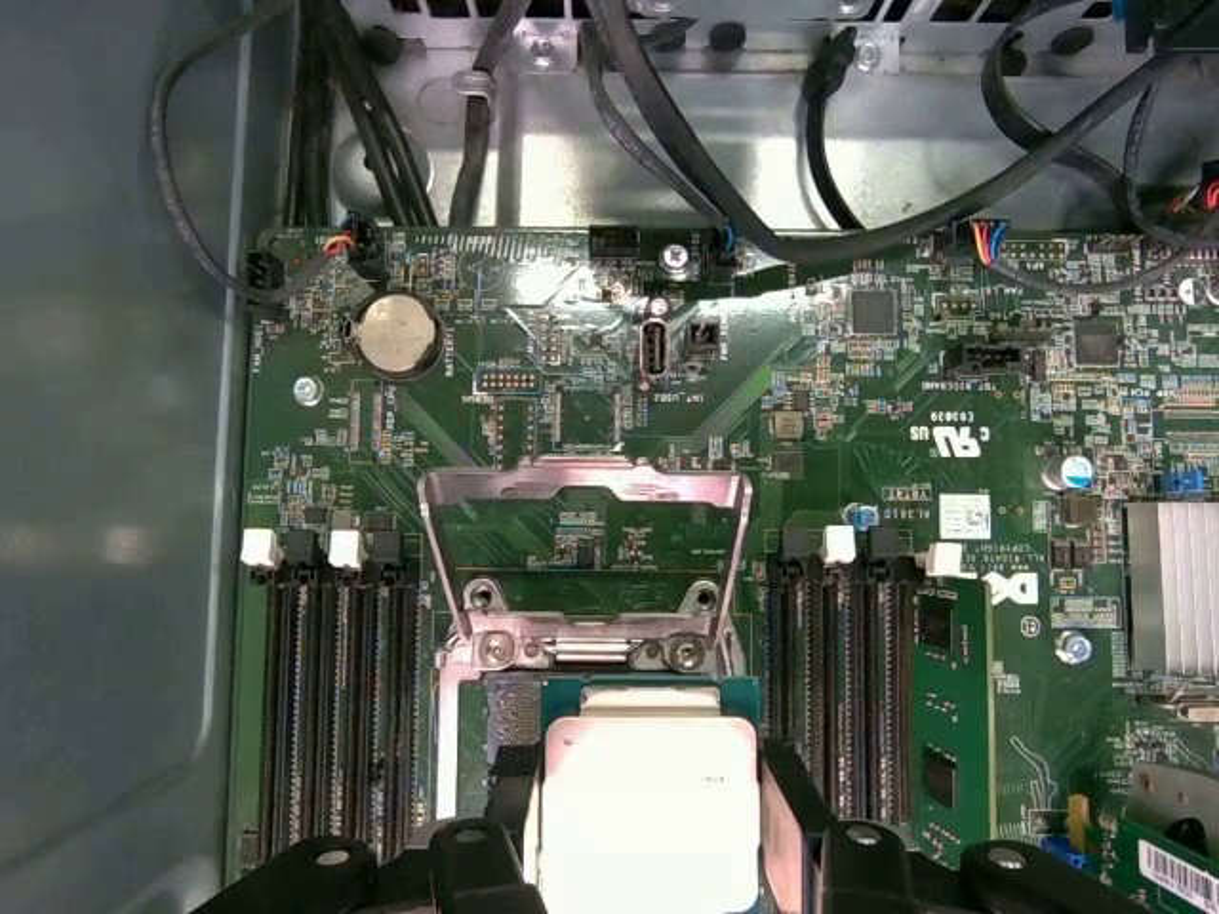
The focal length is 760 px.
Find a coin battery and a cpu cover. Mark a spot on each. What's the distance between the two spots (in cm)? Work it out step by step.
Coin battery: pixel (397, 336), depth ≈ 19.0 cm
Cpu cover: pixel (581, 484), depth ≈ 19.2 cm
Difference in the image plane ≈ 6.0 cm
Depth difference = 19.2 - 19.0 = 0.2 cm
Distance = sqrt(difference in the image plane^2 + depth difference^2) = sqrt(6.0^2 + 0.2^2) = 6.0 cm
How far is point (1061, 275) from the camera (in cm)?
19.7
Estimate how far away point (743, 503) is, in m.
0.19
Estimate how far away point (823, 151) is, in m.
0.20
